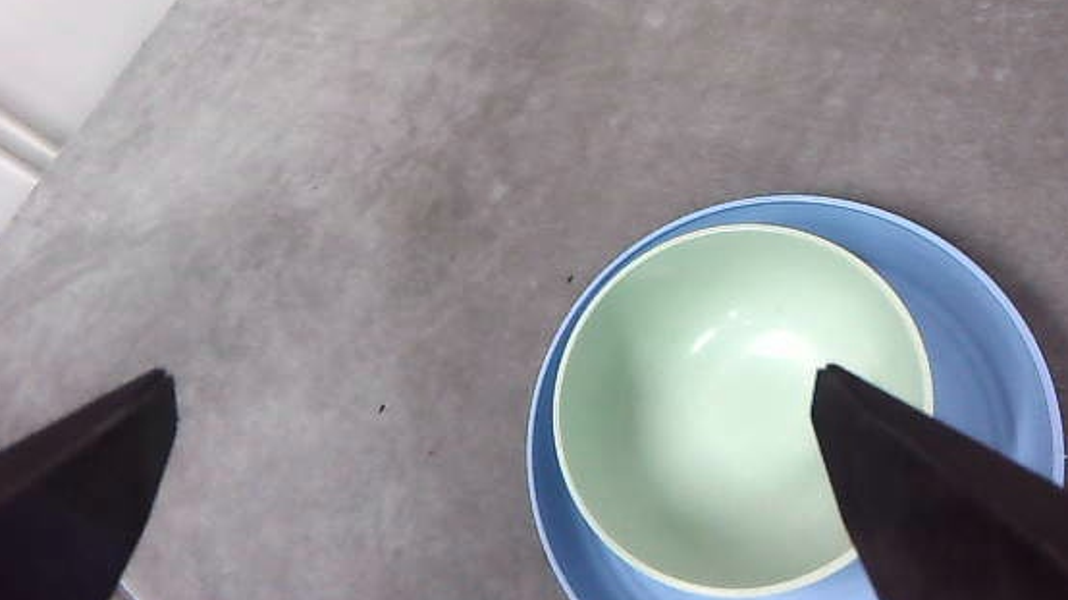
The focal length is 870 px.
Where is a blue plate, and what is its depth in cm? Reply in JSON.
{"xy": [989, 373], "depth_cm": 32.1}
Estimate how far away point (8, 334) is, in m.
0.675
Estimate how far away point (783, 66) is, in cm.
44.6
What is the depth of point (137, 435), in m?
0.111
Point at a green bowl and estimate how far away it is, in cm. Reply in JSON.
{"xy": [691, 458], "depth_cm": 36.2}
